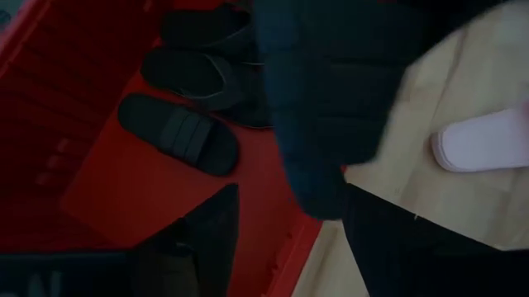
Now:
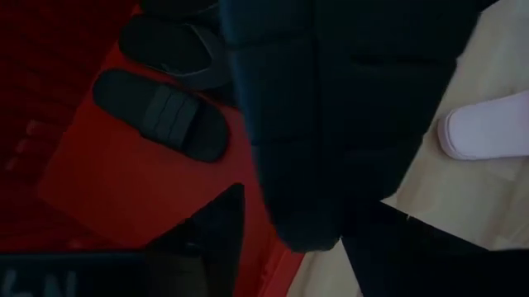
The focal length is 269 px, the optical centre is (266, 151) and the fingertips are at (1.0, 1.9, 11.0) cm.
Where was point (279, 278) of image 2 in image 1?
[290, 268]
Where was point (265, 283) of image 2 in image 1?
[275, 276]
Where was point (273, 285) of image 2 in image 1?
[283, 277]
